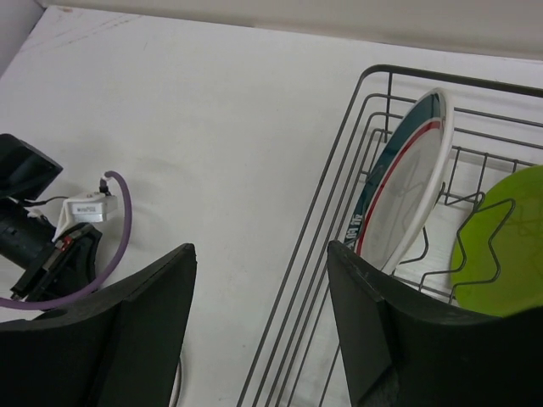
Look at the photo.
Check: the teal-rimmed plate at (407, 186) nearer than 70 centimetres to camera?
yes
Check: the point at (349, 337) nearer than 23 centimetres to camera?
yes
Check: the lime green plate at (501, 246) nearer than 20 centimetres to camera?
no
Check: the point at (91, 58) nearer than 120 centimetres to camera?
yes
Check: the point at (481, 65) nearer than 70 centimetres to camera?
yes
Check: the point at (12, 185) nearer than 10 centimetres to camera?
no
